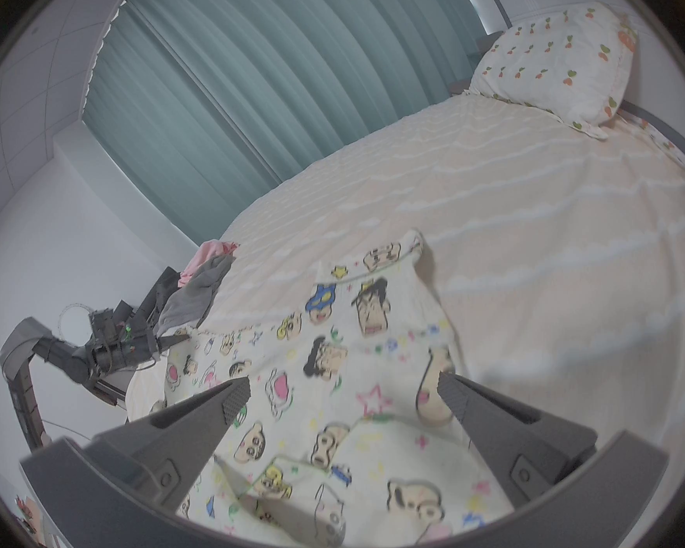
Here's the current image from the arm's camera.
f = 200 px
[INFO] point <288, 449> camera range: 5.8 inches
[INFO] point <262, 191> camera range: 61.7 inches
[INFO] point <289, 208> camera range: 26.9 inches
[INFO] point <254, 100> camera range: 39.8 inches
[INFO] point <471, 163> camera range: 10.7 inches
